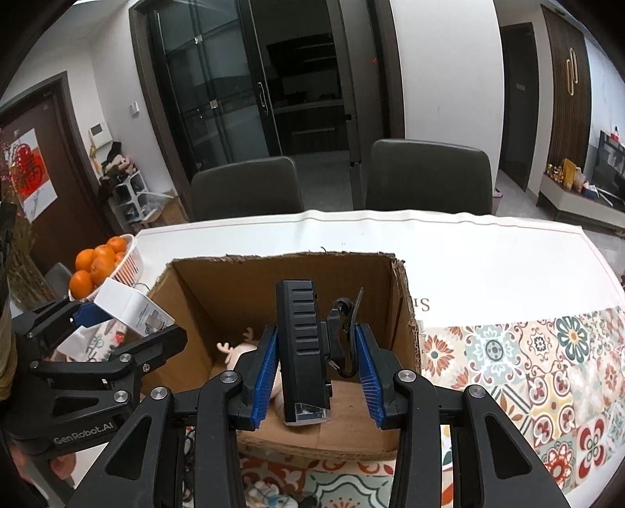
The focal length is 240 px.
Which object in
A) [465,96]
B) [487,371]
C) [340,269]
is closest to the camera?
[340,269]

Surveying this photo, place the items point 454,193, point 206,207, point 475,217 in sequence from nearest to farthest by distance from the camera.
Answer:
point 475,217 → point 454,193 → point 206,207

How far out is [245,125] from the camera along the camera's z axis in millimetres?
1244

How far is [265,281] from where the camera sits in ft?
0.717

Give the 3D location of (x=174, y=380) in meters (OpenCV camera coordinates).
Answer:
(-0.157, 0.124, 0.213)

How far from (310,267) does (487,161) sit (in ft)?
2.147

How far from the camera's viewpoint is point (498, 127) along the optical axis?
2.805ft

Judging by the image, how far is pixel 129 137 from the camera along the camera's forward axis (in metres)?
1.203

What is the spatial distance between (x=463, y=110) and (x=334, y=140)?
223.9 centimetres

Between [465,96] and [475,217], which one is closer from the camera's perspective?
[475,217]

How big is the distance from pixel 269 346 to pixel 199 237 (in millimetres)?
548

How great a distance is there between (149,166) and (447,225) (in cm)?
192.2

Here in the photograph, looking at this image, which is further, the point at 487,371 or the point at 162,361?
the point at 487,371

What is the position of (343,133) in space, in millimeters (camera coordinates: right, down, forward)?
(360, -1758, 2767)

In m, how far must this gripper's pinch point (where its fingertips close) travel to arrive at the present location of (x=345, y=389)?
0.156

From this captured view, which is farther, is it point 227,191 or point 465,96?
point 465,96

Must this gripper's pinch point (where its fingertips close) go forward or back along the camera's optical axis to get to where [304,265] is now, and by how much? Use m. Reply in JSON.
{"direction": "forward", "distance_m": 0.070}

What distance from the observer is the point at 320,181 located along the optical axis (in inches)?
92.04

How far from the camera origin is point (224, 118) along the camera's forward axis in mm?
1220

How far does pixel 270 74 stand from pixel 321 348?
348.5cm

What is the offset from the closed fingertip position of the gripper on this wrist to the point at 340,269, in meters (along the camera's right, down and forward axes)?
(0.019, -0.036, 0.067)

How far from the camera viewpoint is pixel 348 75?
105.3 centimetres

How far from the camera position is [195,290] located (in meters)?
0.252

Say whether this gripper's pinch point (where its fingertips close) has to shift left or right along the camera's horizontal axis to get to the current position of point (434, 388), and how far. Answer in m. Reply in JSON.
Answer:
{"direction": "right", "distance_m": 0.038}

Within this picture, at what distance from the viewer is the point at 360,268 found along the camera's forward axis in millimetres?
192

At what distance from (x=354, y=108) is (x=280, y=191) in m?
1.026

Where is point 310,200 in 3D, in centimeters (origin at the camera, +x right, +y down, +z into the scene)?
(-4.8, -60.4, 206.9)
